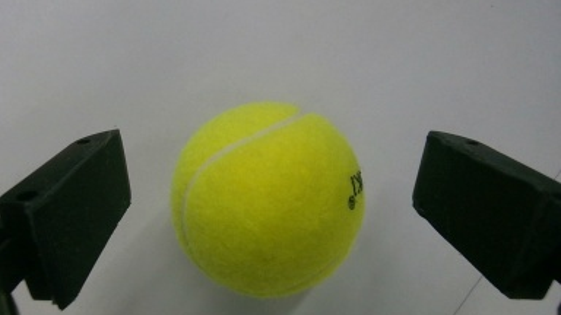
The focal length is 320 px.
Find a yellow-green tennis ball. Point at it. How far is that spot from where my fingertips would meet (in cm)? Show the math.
Where the fingertips would meet: at (265, 158), depth: about 10.8 cm
Yellow-green tennis ball: at (269, 201), depth: about 8.1 cm
Ahead = object depth - fingertip depth = 8.1 - 10.8 = -2.7 cm
Right of the fingertips: about 0.0 cm
Down from the fingertips: about 1.2 cm
Straight-line distance = sqrt(ahead^2 + right^2 + down^2) = sqrt((-2.7)^2 + 0.0^2 + 1.2^2) = 3.0 cm
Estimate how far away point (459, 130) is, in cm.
16.3
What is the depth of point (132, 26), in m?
0.162
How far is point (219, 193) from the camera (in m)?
0.083
